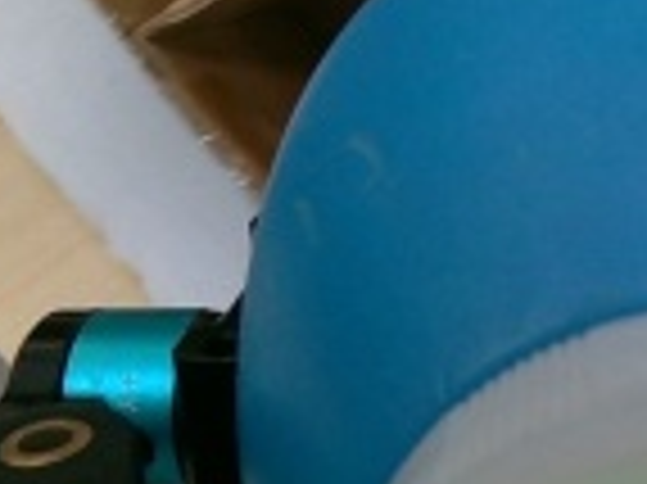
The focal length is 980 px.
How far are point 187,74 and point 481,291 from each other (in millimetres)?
175

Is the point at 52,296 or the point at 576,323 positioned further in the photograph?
the point at 52,296

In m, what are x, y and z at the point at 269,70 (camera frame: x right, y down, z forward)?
(-0.015, -0.052, 0.306)

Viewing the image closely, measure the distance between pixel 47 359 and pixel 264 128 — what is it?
0.16 meters

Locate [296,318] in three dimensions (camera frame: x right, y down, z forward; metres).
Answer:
(-0.002, 0.007, 0.092)

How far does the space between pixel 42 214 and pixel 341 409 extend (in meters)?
0.37

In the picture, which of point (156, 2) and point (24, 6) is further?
point (24, 6)

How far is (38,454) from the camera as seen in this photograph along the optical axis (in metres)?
0.09

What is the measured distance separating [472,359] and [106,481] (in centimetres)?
3.2

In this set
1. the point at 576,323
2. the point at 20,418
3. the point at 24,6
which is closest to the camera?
the point at 576,323

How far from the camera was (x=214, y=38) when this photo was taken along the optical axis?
11.01 inches

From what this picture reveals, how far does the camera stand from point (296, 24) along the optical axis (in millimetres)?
368

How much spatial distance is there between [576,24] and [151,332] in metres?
0.06

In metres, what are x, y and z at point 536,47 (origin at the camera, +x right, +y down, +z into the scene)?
(0.019, -0.018, 0.086)

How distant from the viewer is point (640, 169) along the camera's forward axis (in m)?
0.08

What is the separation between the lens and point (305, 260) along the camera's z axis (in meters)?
0.09

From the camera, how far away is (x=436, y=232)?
8.4cm

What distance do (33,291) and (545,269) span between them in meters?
0.39

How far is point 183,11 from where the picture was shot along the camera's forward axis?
0.23 metres

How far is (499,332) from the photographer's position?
7.8 centimetres

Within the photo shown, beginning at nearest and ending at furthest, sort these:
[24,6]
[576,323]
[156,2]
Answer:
[576,323] → [156,2] → [24,6]

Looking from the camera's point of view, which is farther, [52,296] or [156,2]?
[52,296]

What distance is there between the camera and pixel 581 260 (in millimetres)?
78
